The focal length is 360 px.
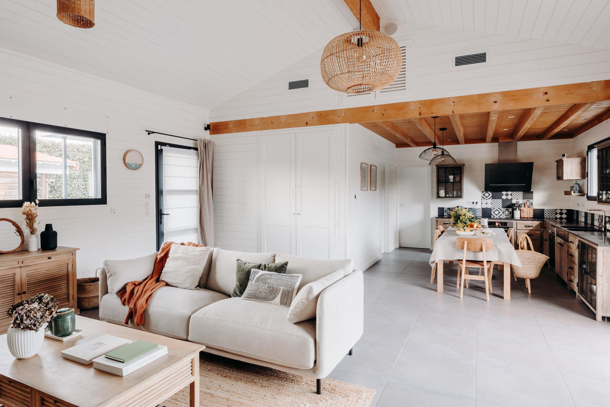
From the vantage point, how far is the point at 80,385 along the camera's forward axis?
186 cm

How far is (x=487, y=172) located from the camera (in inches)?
320

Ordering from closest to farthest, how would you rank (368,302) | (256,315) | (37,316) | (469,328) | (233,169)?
(37,316) → (256,315) → (469,328) → (368,302) → (233,169)

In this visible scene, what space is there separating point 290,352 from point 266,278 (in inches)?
31.8

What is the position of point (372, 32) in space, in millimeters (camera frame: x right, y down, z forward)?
(501, -1264, 2680)

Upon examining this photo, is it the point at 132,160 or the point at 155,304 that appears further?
the point at 132,160

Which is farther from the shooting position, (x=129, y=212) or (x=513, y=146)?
(x=513, y=146)

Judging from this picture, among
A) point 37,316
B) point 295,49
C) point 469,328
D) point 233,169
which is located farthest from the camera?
point 233,169

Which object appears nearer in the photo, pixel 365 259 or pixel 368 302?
pixel 368 302

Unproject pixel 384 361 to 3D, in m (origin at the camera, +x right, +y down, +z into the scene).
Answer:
(0.67, 1.34, 3.06)

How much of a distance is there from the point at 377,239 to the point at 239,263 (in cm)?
470

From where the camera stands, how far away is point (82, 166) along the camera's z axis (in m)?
4.68

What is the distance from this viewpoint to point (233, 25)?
15.1 ft

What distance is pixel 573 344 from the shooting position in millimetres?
3365

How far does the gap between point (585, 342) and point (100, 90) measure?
20.4 ft

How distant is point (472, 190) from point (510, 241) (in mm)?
1829

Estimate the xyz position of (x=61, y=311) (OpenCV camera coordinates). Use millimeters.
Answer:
(-1682, 743, 2494)

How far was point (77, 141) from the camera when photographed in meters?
4.62

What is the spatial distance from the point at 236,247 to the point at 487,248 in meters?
4.17

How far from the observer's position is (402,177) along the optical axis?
9.34m

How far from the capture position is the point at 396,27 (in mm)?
5223

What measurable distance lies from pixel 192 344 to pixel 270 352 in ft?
1.83

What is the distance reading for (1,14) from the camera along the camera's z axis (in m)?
3.41
